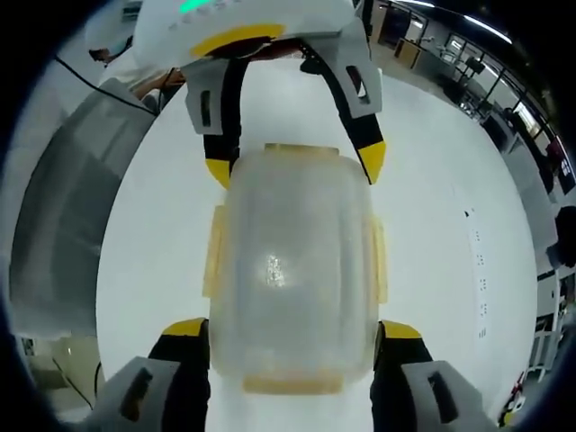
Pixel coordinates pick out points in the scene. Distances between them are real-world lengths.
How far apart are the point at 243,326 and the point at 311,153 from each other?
0.431ft

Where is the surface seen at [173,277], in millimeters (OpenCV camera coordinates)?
(-128, 53, 176)

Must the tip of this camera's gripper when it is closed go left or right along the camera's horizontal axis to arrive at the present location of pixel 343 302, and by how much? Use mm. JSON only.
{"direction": "right", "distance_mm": 21}

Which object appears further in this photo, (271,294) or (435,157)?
(435,157)

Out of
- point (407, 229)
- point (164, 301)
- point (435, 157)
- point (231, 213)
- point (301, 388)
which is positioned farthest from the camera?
point (435, 157)

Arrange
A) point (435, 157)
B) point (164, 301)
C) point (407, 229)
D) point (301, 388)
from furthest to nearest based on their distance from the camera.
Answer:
point (435, 157)
point (407, 229)
point (164, 301)
point (301, 388)

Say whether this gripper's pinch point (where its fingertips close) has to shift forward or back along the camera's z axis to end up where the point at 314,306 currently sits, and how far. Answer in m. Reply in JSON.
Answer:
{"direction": "back", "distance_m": 0.024}

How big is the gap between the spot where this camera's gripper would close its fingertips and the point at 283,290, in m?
0.034

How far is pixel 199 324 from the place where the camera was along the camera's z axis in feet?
0.290

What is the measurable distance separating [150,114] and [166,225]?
28.4cm

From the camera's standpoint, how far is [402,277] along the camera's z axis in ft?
0.606

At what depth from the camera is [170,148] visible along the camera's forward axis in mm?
242

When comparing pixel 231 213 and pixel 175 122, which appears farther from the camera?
pixel 175 122

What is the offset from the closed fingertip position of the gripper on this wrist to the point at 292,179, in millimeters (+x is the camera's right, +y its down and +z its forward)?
(-10, -91, 2)

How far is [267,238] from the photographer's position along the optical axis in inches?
4.54

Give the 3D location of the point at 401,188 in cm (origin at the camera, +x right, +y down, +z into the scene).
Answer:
(15.7, -5.8, 22.7)

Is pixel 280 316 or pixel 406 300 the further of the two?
pixel 406 300

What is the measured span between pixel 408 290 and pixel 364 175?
0.464ft

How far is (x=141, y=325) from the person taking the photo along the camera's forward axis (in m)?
0.152

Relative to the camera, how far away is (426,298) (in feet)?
0.575

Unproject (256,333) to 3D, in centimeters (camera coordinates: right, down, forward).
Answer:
(-1.9, 6.0, 9.7)

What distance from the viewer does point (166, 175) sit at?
0.733 feet

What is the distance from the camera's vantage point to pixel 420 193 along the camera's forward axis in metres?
0.227

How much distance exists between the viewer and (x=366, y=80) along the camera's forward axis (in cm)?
7.6

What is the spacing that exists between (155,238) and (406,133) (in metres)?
0.441

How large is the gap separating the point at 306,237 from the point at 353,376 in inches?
4.02

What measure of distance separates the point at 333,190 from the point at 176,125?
319mm
